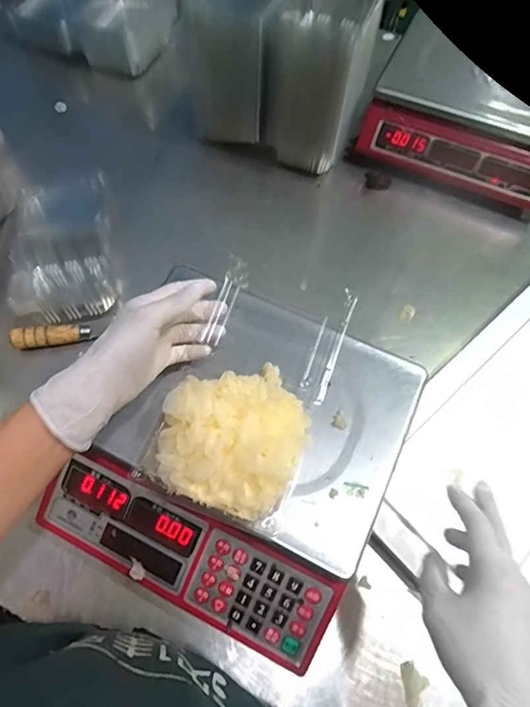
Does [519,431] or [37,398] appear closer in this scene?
[37,398]

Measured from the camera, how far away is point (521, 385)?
0.565 m

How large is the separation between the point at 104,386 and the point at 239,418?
110mm

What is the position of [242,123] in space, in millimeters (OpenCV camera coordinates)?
(-35, -346, 702)

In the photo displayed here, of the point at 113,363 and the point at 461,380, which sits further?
the point at 461,380

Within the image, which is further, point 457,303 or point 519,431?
point 457,303

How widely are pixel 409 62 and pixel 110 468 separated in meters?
0.707

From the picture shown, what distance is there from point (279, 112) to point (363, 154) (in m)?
0.150

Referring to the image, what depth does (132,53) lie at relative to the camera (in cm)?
77.0

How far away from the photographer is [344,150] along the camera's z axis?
30.05 inches

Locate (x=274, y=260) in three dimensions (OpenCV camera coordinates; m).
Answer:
(0.013, -0.135, 0.676)

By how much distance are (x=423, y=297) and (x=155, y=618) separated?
1.662ft

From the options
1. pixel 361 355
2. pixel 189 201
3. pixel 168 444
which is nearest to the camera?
pixel 168 444

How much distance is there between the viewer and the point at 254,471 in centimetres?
36.9

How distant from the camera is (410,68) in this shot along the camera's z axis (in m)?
0.700

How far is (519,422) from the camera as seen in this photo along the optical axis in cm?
54.9

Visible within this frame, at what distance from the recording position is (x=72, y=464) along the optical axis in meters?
0.452

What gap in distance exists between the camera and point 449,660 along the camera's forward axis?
0.953 feet

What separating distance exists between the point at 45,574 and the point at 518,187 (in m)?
0.783

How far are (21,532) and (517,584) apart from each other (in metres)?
0.459

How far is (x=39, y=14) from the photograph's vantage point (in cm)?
82.9

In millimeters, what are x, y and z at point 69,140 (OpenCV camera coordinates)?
(-333, -363, 774)

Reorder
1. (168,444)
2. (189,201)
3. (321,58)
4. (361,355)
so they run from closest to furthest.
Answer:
(168,444), (361,355), (321,58), (189,201)
